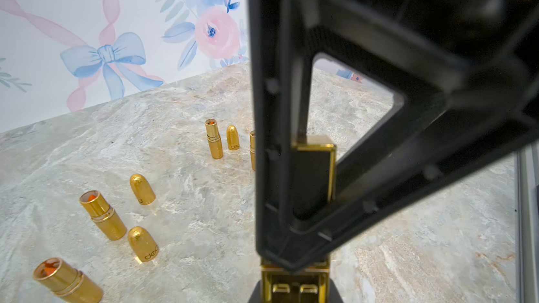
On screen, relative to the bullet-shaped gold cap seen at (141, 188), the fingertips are lower.
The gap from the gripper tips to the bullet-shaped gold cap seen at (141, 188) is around 260 millimeters.
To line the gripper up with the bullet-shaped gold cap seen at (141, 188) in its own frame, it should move 191 millimeters to the left and 60 millimeters down.
